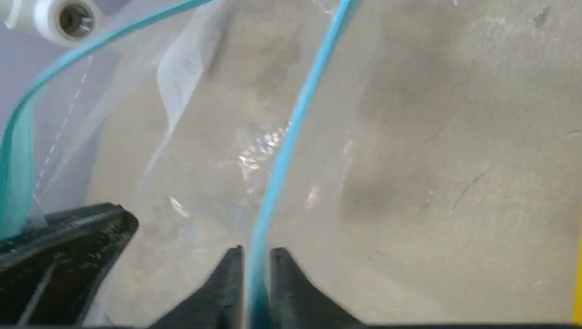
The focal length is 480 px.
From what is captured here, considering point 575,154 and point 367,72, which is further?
point 367,72

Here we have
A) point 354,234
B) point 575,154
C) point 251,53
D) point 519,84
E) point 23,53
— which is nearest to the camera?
point 575,154

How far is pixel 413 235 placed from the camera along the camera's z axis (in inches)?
11.44

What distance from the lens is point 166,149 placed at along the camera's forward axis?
488 mm

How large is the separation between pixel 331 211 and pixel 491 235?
4.31 inches

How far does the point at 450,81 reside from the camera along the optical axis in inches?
11.31

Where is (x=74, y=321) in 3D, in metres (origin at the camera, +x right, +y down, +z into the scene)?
(-0.082, 0.059, 0.172)

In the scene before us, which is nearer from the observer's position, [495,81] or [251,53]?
[495,81]

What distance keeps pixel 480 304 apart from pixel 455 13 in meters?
0.17

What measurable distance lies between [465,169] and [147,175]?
0.34 metres

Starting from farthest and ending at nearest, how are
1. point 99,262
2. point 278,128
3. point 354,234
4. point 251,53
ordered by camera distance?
point 251,53
point 278,128
point 354,234
point 99,262

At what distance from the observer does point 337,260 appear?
326 mm

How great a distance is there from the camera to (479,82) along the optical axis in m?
0.28

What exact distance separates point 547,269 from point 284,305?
0.20m

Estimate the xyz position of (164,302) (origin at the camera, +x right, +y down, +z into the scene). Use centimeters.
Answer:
(-12.6, 13.6, 46.0)

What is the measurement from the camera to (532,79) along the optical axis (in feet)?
0.84

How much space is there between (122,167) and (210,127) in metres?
0.17

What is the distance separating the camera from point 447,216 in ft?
0.91

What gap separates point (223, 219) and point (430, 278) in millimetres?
195

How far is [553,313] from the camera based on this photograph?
9.29 inches

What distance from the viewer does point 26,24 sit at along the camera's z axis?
1.069 feet

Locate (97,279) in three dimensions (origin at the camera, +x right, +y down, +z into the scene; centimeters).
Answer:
(-7.5, 4.4, 17.8)

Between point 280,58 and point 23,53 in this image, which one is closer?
point 280,58
